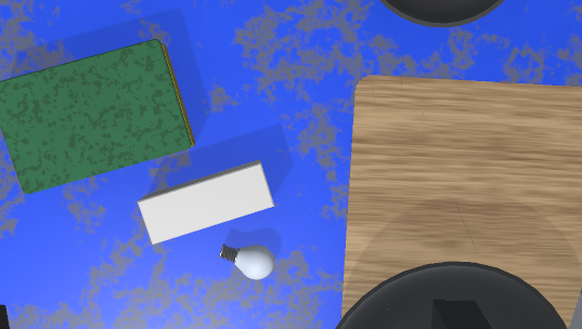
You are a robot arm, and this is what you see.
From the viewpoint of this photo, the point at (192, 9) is 41 cm away.
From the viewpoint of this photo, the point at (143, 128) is 38 cm away.
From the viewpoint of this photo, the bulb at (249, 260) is 40 cm away.
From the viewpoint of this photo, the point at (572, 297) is 44 cm away.
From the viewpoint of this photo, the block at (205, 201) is 38 cm away.
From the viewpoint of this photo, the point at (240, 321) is 43 cm away.
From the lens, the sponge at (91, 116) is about 38 cm away.
